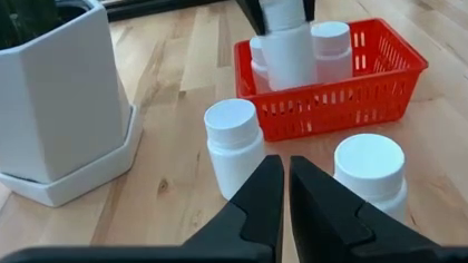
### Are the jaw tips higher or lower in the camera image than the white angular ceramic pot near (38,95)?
The jaw tips are lower in the camera image.

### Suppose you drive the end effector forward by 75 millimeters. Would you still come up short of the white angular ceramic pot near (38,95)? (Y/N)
Y.

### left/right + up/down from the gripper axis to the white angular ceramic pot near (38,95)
Shift 168 millimeters to the left and 25 millimeters down.

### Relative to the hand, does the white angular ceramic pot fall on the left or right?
Left, as far as I can tell.

